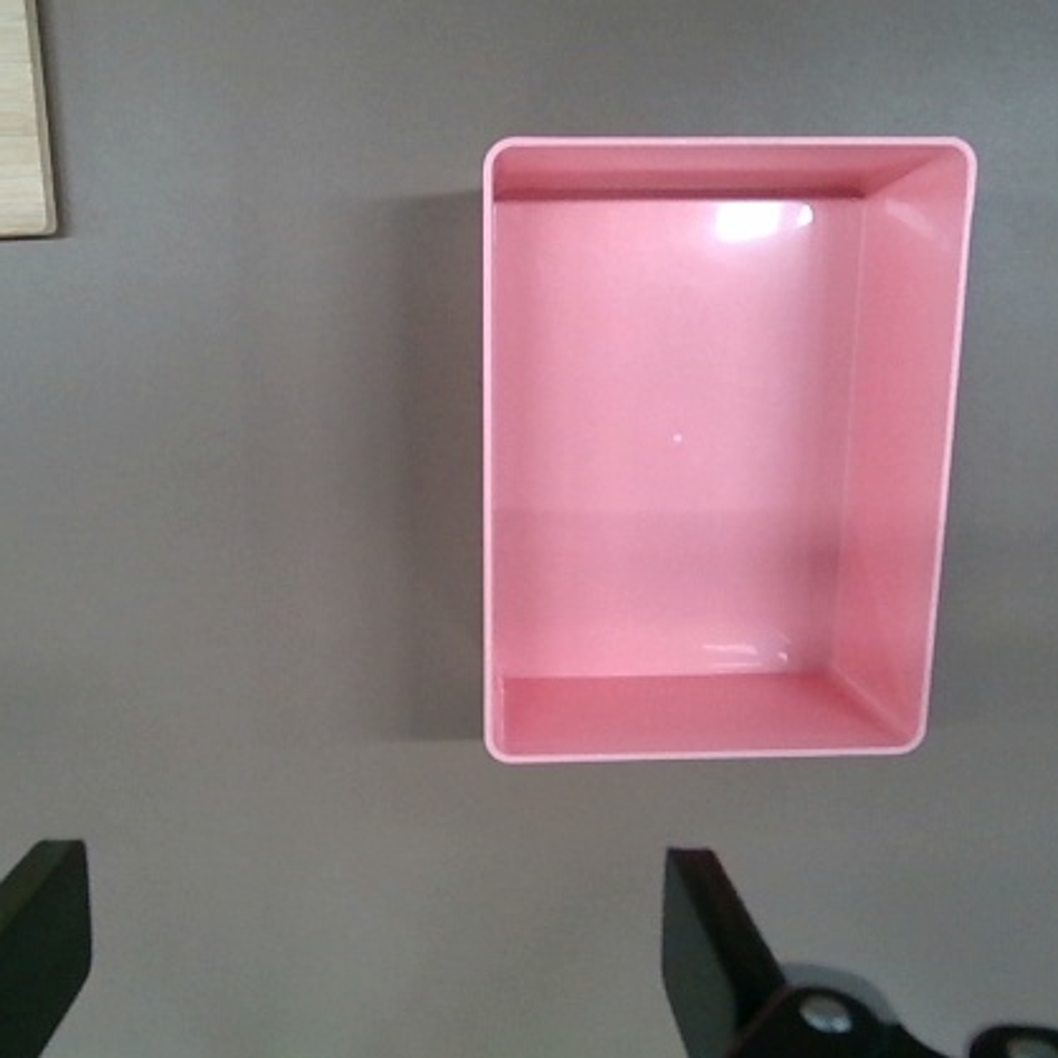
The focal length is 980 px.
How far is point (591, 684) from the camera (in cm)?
61.1
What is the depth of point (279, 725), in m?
0.627
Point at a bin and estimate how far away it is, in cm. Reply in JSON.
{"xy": [722, 441], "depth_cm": 59.3}
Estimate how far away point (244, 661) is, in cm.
61.8
